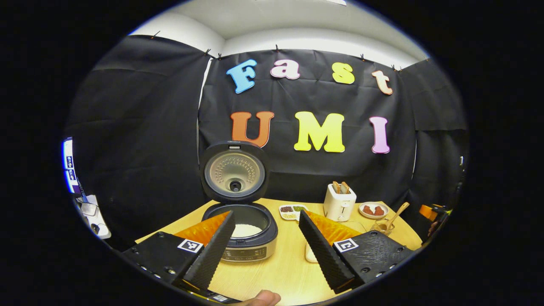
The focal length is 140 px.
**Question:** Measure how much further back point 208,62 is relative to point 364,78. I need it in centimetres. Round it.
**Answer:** 23

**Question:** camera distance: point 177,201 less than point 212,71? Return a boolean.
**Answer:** True

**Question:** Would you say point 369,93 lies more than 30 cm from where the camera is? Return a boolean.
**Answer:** True

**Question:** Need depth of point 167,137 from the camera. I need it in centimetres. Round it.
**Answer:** 76

